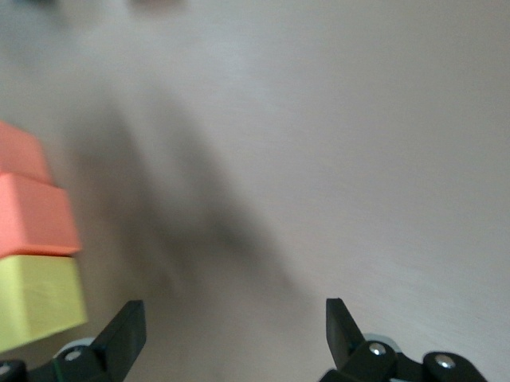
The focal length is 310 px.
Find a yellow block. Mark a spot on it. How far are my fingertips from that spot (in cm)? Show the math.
Where the fingertips would meet: pixel (236, 304), depth ~ 16.4 cm
Yellow block: pixel (41, 296), depth ~ 22.6 cm
Ahead = object depth - fingertip depth = 22.6 - 16.4 = 6.2 cm
Right of the fingertips ~ -14.9 cm
Down from the fingertips ~ 1.8 cm
Straight-line distance = sqrt(ahead**2 + right**2 + down**2) = sqrt(6.2**2 + (-14.9)**2 + 1.8**2) = 16.2 cm
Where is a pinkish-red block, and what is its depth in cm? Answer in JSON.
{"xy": [21, 157], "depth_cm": 27.1}
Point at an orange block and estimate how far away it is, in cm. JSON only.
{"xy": [36, 216], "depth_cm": 24.2}
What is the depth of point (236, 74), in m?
0.290
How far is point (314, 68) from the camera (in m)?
0.279
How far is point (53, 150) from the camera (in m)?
0.302
